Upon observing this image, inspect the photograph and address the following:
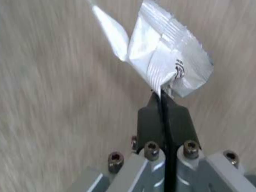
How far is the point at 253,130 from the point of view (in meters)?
0.136

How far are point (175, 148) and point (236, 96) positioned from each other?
84 millimetres

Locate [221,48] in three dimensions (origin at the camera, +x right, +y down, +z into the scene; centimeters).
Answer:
(8.3, -3.1, 15.3)

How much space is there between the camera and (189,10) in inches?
6.54

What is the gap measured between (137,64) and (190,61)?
4.1cm

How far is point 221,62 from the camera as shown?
15.1cm

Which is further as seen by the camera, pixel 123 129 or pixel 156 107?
pixel 123 129

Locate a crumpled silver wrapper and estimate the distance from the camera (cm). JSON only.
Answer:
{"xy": [165, 59], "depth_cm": 13.5}

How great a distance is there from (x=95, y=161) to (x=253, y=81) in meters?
0.148

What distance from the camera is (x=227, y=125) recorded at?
0.465ft

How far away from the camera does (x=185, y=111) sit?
0.117m

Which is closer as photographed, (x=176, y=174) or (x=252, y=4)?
(x=176, y=174)

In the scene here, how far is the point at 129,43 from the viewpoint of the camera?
14.4cm

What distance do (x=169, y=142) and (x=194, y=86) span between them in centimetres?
5.2

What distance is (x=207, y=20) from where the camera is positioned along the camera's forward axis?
0.160 m

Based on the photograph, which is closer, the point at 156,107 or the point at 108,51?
the point at 156,107

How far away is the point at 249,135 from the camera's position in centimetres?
13.6

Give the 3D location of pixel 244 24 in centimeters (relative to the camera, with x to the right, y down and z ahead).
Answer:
(10.3, -4.7, 15.0)
